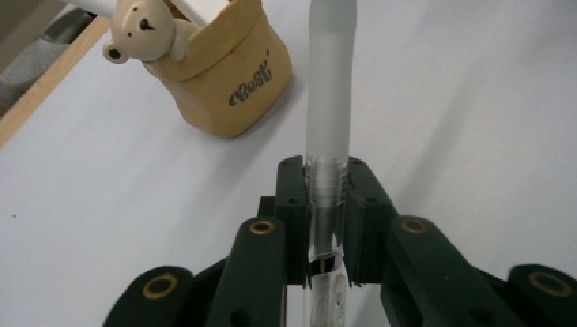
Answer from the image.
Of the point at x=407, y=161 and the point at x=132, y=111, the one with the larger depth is the point at x=132, y=111.
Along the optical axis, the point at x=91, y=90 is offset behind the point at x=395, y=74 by 102 mm.
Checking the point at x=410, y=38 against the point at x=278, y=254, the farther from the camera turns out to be the point at x=410, y=38.
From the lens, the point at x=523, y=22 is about 174 mm away.
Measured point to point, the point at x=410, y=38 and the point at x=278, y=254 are 186 mm apart.
